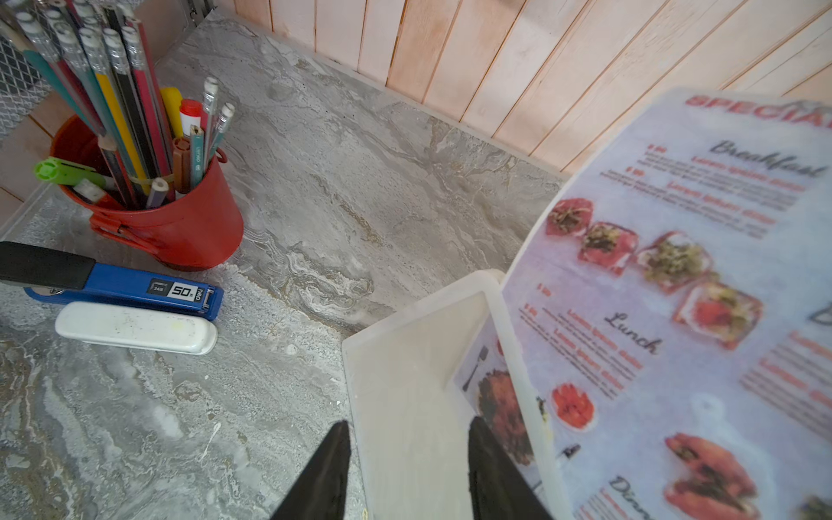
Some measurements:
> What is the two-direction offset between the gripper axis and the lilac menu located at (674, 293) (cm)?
Move 10.1 centimeters to the right and 2.9 centimeters up.
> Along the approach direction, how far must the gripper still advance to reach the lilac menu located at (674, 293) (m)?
Still 0.032 meters.
